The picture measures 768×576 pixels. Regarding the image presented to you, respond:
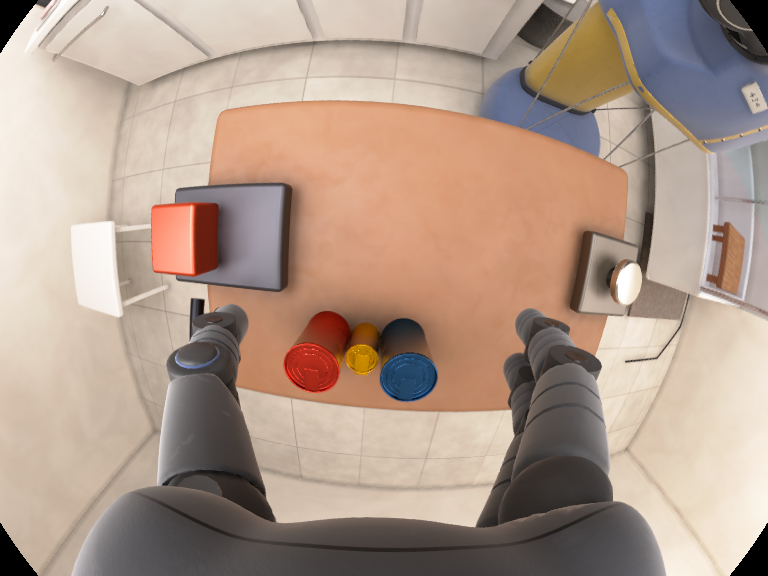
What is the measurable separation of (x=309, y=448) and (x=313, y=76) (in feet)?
6.234

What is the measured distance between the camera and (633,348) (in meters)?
1.207

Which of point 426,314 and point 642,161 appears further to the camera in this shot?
point 642,161

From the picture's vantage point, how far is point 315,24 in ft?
2.195

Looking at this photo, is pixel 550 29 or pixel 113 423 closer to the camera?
pixel 550 29

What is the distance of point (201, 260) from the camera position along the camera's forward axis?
0.770 feet

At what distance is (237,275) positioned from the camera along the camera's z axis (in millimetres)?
276

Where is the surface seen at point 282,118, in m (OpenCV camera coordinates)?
(-0.118, -0.198, 0.258)

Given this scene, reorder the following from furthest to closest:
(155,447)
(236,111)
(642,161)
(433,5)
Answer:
(155,447) → (642,161) → (433,5) → (236,111)

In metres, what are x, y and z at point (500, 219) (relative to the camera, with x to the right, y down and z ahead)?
(0.135, -0.079, 0.287)

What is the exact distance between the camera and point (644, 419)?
4.542 feet

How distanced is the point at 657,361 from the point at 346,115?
2.451 metres

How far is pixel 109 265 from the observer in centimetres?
67.9

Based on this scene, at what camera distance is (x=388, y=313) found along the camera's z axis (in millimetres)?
315

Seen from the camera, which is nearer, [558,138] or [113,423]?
[558,138]

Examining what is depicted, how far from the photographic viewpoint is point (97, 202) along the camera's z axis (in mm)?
879

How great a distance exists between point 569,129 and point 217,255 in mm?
1179

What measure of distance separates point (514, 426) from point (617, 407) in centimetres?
221.5

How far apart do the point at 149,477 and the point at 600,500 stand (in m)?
2.234

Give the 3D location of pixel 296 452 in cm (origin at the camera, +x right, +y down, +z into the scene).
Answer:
(-52.4, 98.6, 136.1)

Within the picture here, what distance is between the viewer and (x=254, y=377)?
34.0 cm

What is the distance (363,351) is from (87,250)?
1.354 metres

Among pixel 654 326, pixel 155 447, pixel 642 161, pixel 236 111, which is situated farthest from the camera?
pixel 155 447
